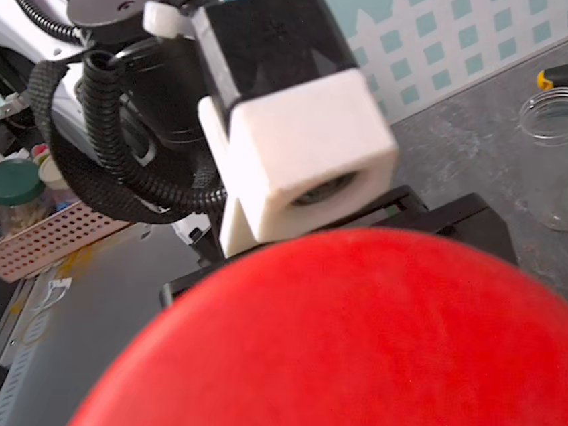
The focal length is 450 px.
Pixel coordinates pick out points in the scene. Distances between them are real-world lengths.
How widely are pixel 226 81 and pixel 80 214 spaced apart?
81.6cm

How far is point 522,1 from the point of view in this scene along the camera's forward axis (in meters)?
0.663

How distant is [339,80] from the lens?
8.8cm

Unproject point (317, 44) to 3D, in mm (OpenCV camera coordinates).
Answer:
(7, -32, 90)

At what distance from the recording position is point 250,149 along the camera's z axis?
0.087 metres

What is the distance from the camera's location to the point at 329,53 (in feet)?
0.293

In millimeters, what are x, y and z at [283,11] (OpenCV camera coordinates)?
(1, -39, 93)

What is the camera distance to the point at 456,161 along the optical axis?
0.584 m

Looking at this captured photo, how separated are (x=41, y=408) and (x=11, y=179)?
0.341m

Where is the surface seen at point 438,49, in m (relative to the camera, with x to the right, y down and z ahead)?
(0.259, -0.254, 0.713)

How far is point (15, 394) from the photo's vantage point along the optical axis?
72.8cm

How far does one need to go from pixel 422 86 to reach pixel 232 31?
726mm

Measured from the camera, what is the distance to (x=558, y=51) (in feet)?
2.031

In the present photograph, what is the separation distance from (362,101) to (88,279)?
2.714ft

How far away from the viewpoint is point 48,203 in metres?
0.850

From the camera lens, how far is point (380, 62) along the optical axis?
726 mm
